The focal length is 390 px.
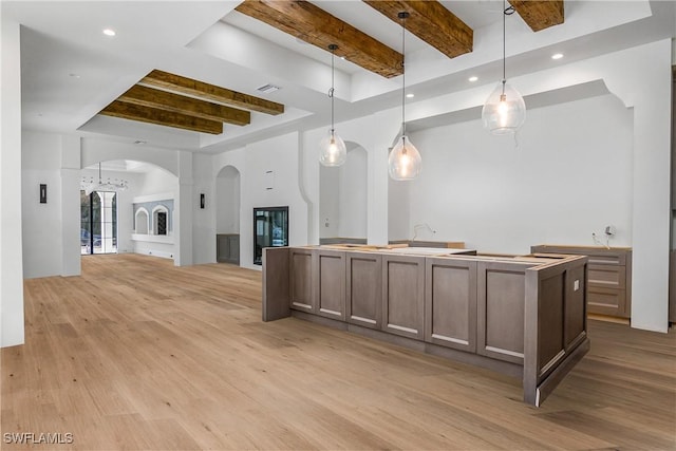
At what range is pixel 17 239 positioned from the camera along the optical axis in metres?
3.71

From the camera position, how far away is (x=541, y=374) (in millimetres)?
2721

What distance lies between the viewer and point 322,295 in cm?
459

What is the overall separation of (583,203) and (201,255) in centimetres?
931

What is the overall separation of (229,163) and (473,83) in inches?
281

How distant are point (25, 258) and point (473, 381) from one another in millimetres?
9352

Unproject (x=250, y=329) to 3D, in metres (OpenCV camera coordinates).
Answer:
(-0.99, 1.17, 4.46)

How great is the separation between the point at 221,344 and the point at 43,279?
6593 mm

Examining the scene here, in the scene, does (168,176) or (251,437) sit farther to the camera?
(168,176)

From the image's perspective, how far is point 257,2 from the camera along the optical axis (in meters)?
3.79

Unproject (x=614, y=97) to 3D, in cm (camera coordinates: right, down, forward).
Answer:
(355, -164, 505)

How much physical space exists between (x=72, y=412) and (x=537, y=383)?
3.03m

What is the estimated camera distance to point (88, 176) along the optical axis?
45.9 ft

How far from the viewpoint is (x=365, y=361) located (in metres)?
3.43

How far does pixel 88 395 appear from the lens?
274cm

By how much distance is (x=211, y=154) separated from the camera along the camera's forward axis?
11250mm

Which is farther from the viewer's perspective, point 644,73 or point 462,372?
point 644,73

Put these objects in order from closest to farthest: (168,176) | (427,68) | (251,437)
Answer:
(251,437) → (427,68) → (168,176)

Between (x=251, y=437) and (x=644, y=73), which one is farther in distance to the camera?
(x=644, y=73)

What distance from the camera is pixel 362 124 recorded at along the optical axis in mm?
7289

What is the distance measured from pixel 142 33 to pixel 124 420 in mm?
3679

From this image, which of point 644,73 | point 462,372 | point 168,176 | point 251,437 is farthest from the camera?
point 168,176

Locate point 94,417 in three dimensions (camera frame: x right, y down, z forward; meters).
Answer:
(-1.51, 1.19, 2.43)
